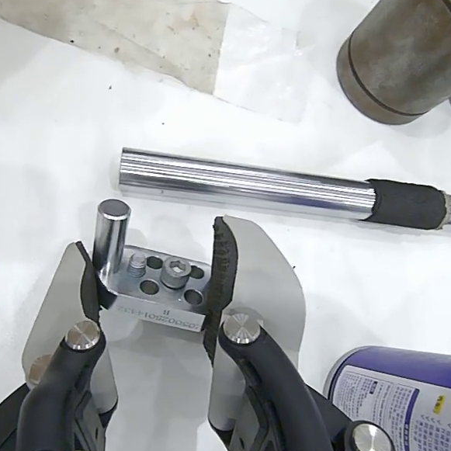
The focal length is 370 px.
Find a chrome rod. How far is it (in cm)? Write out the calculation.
Position in the image: (279, 193)
Edges: (353, 220), (358, 180)
Span in the image = sqrt((358 - 353)**2 + (220 - 180)**2) = 40 px
True span ~ 1.6 cm
Distance from the camera = focal length * true span / span in the image = 370 * 1.6 / 40 = 14.8 cm
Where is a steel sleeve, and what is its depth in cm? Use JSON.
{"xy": [441, 42], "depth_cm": 12.1}
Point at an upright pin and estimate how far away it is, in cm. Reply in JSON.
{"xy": [110, 240], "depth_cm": 10.6}
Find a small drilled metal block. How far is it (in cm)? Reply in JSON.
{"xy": [157, 305], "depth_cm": 10.6}
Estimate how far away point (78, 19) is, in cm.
15.5
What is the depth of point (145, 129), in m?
0.152
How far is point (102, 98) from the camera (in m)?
0.151
